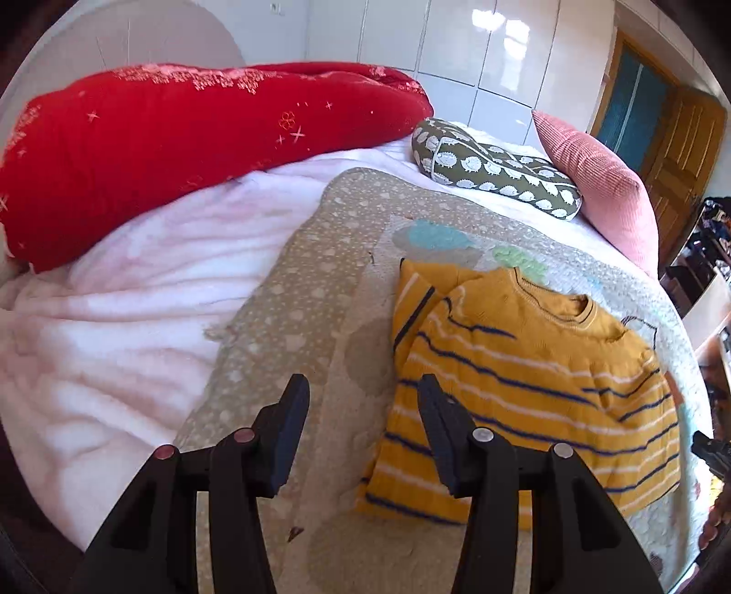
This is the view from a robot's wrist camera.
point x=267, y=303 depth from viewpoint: 9.9 in.
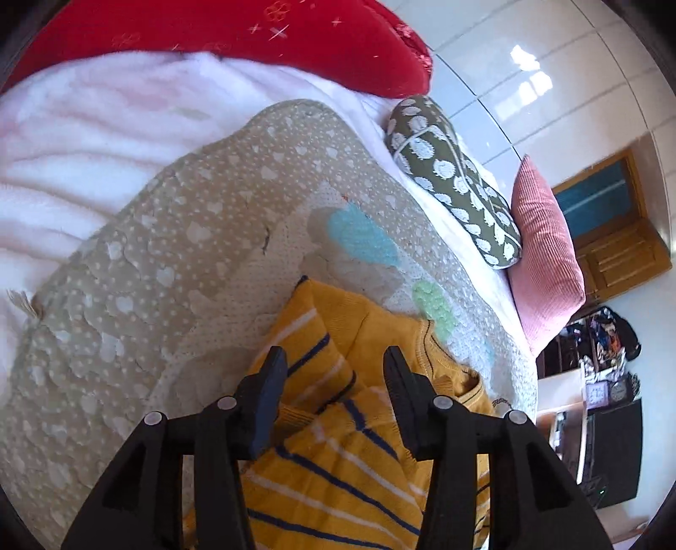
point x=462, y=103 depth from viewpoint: 51.9 in.
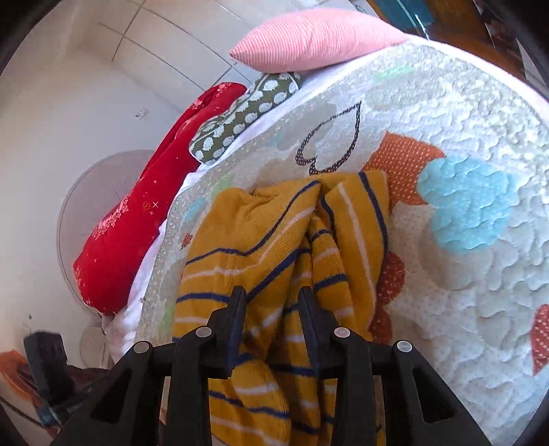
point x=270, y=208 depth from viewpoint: 7.2 in.
